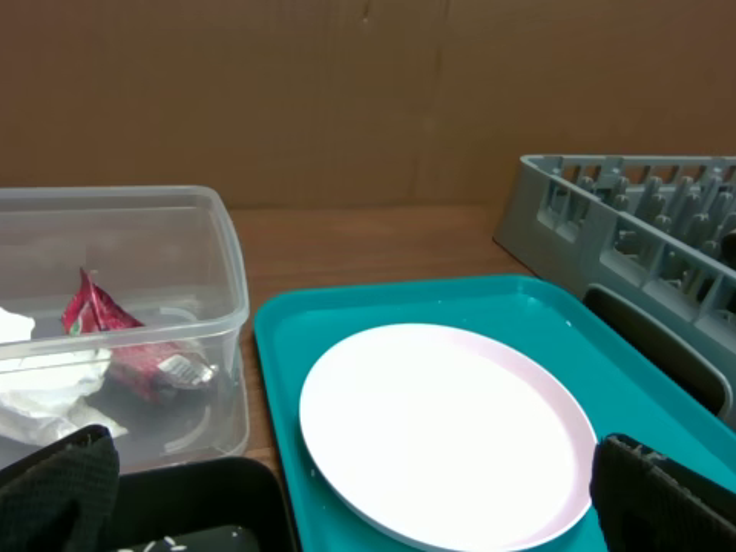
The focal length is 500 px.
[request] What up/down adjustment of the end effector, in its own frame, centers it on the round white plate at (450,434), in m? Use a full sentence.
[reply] The gripper's vertical error to the round white plate at (450,434), expressed in its own frame, is 0.16 m down.
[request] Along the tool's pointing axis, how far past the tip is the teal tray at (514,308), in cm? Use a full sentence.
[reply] Along where the gripper points, the separation between its tips and the teal tray at (514,308) is 34 cm.
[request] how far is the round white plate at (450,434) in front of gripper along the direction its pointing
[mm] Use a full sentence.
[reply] The approach-axis offset between the TCP and the round white plate at (450,434) is 173 mm.
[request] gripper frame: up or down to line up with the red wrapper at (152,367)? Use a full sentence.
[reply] To aim directly at the red wrapper at (152,367), the end effector must shift, in its own frame, down.
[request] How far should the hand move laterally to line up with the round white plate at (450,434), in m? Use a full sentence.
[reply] Centering the tool tip on the round white plate at (450,434) calls for a sideways translation of 0.06 m right.
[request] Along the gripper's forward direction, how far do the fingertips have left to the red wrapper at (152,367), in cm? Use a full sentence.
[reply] Depth-wise, along the approach, the red wrapper at (152,367) lies in front of the fingers by 13 cm.
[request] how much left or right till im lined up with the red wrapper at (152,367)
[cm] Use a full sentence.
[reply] The sideways correction needed to align the end effector with the red wrapper at (152,367) is 10 cm left.
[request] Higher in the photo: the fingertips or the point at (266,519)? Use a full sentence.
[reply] In the photo, the fingertips appear higher than the point at (266,519).
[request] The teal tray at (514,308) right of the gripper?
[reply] Yes
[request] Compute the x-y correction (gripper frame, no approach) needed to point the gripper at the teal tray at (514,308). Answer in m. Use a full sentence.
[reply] In gripper coordinates, pointing the fingers straight at the teal tray at (514,308) calls for a shift of 0.15 m right and 0.16 m down.
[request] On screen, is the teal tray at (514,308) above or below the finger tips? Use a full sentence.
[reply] In the photo, the teal tray at (514,308) is above the finger tips.
